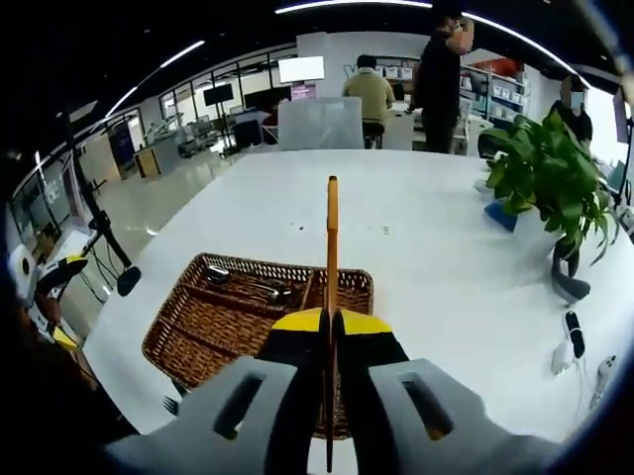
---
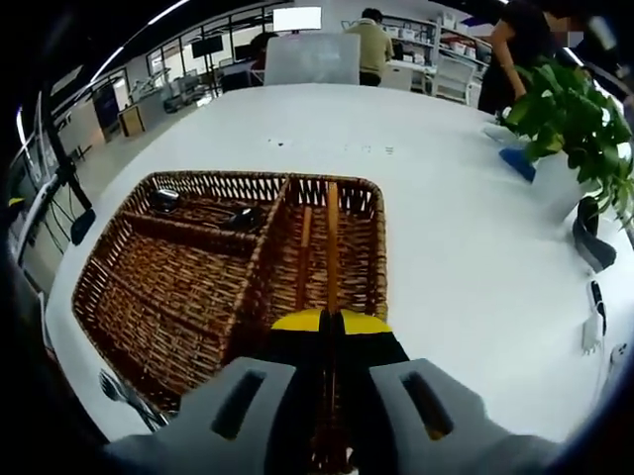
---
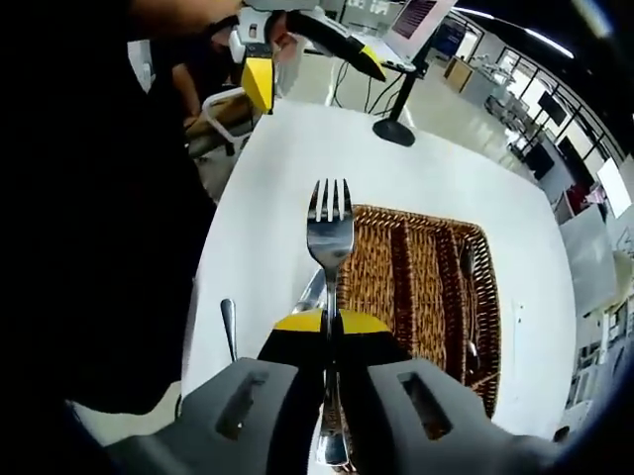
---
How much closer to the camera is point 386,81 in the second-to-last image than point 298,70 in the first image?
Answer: 323 millimeters
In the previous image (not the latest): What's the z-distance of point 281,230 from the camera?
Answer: 200 millimeters
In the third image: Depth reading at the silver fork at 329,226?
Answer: 131 millimeters
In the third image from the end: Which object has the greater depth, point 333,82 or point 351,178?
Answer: point 333,82
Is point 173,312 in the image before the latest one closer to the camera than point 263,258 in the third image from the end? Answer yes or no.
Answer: yes
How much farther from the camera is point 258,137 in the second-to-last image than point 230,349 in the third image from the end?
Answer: 187 millimeters
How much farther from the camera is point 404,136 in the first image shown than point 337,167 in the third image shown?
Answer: 2153 millimeters
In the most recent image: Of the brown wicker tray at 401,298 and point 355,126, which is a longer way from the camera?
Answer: point 355,126
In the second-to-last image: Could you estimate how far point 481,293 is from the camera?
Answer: 178 millimeters
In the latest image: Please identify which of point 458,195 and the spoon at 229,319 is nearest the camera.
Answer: the spoon at 229,319
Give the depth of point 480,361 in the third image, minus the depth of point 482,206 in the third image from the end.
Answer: -322 millimeters
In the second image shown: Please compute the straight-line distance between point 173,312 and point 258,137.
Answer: 391 millimeters
